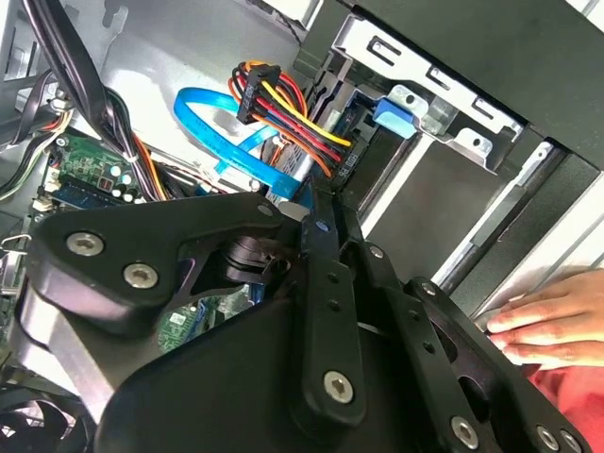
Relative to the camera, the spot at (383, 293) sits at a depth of 0.099 m.
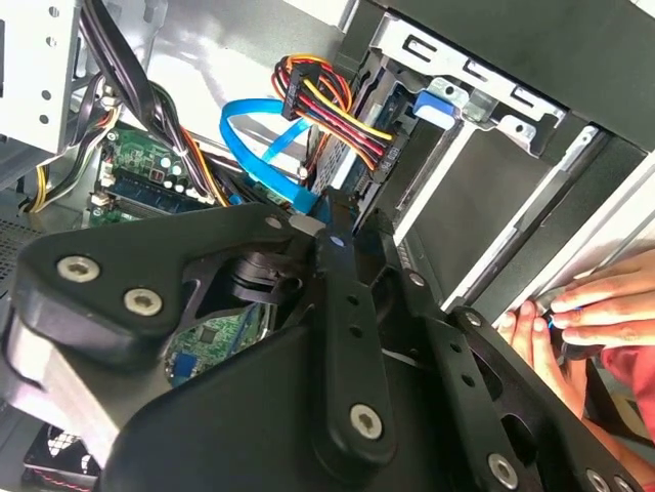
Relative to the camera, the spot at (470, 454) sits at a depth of 0.066 m.
